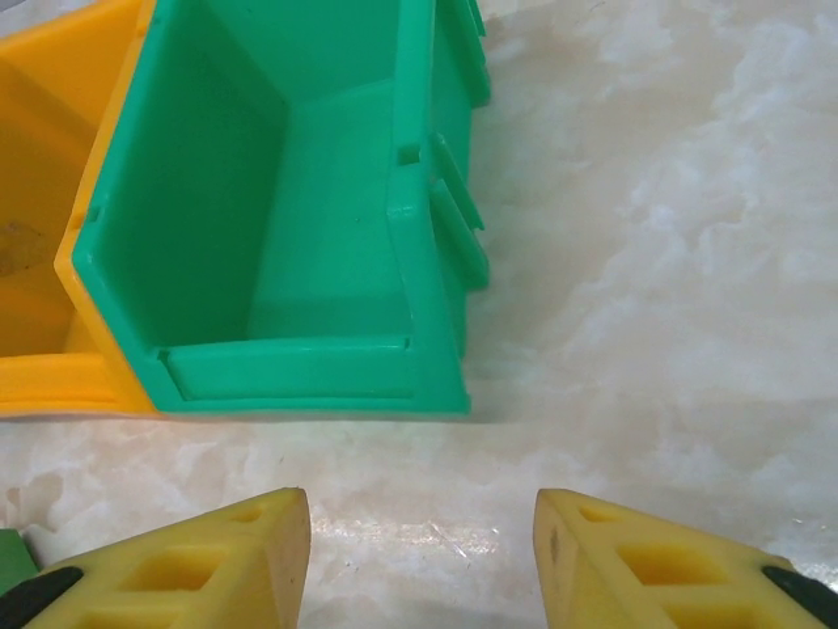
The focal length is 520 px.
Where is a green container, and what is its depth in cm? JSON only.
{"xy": [278, 254], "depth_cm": 23.9}
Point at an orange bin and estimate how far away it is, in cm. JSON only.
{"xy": [66, 68], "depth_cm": 25.4}
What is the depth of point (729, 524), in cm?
14.4
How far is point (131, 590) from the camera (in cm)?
6.1
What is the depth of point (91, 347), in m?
0.265
